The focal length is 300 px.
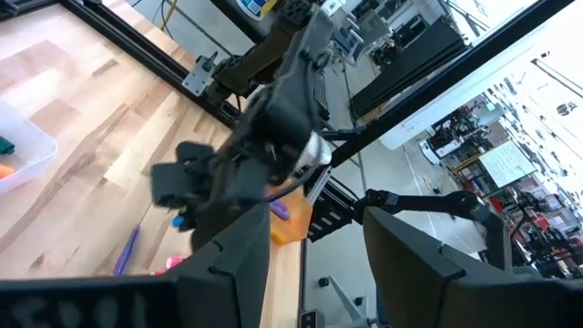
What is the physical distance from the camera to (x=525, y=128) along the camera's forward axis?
15.203 ft

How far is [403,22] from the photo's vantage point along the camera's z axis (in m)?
4.618

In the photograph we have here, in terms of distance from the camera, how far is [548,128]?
4.442m

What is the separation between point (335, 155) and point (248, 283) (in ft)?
2.524

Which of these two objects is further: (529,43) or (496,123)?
(496,123)

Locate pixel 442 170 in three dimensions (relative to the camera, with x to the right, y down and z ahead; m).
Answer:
(2.754, 0.081, 5.462)

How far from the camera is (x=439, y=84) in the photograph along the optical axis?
0.672 m

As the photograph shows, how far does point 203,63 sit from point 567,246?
528.3 cm

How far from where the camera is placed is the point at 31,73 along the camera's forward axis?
19.10 inches

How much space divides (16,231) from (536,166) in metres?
5.799

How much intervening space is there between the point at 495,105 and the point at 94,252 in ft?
19.128

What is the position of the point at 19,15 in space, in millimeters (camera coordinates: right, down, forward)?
(-492, -272, 526)

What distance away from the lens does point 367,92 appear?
4.098m

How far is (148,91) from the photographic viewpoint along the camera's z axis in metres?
0.649

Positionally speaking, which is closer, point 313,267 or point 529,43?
point 313,267

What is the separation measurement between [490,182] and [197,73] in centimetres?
542.1

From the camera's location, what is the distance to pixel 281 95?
1.017ft

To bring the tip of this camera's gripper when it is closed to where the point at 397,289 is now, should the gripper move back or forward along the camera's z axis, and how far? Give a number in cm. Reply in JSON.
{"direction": "back", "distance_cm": 2.9}

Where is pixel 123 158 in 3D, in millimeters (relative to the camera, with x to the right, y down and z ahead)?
(-304, -13, 522)

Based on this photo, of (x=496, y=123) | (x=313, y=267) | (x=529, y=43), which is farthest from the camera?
(x=496, y=123)

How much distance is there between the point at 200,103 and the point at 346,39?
376.8cm

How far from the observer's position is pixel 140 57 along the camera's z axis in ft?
2.199

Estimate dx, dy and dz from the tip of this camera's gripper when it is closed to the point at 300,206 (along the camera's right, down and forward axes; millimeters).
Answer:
(5, 82, 638)

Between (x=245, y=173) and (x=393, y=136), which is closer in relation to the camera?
(x=245, y=173)

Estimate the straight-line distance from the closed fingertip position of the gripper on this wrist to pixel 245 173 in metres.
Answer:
0.203

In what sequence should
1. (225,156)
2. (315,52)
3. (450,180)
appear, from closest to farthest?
(225,156)
(315,52)
(450,180)

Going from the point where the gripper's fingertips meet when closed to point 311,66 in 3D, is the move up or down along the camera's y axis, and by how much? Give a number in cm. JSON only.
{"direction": "up", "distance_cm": 14.4}
